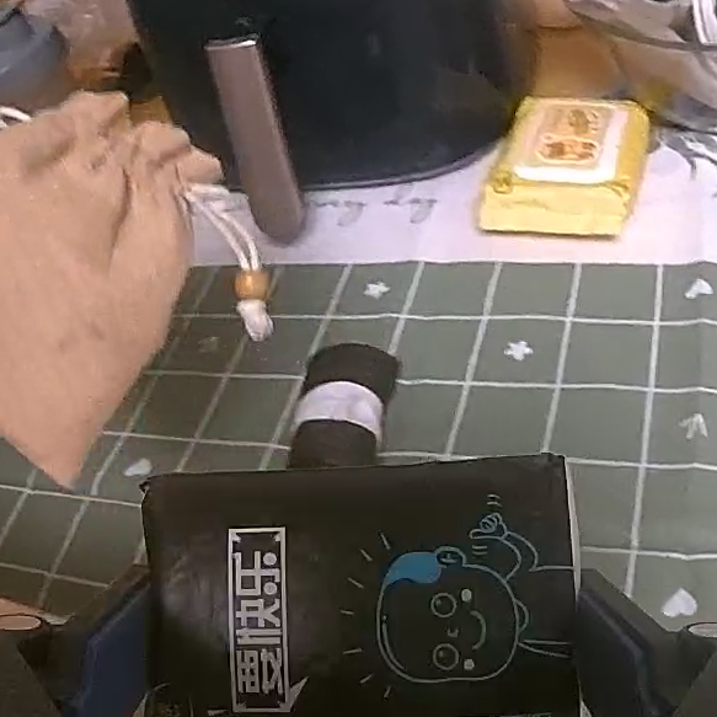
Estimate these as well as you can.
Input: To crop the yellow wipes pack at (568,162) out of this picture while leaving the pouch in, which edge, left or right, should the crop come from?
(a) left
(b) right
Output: (b) right
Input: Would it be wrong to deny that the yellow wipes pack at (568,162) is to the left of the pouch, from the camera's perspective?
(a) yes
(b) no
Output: (b) no
